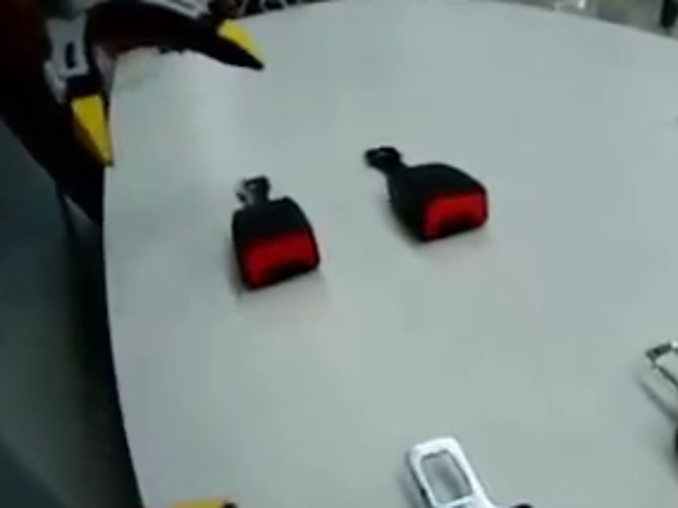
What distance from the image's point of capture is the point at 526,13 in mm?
1206

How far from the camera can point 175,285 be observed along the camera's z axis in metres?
0.322

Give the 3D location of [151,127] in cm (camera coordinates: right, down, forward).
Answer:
(-25.9, -17.0, 63.7)

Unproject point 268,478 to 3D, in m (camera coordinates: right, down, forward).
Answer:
(-0.033, 0.091, 0.194)

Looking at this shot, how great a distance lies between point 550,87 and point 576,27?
0.595m

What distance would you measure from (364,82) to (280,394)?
0.536m

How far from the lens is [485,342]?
0.240m

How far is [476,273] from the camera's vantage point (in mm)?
287

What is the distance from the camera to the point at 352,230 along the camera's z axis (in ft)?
1.135

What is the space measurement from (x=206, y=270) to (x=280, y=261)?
2.49 inches

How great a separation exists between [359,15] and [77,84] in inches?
46.44

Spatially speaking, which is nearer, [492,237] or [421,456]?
[421,456]

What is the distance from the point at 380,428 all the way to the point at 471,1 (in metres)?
1.603

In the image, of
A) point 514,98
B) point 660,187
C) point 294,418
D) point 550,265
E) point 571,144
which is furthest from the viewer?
point 514,98

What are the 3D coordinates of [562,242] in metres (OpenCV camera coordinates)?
(0.143, -0.009, 0.302)

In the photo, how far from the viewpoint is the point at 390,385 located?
22.7 centimetres

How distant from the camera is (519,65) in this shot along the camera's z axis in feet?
2.256

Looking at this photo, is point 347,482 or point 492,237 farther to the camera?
point 492,237

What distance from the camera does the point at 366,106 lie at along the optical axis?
57.2 centimetres

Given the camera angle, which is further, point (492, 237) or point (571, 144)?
point (571, 144)

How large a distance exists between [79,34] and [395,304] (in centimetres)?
28.6

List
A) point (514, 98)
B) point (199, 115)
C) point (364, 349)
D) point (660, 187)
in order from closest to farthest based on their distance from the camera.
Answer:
point (364, 349)
point (660, 187)
point (514, 98)
point (199, 115)

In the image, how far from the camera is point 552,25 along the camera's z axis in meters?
1.025
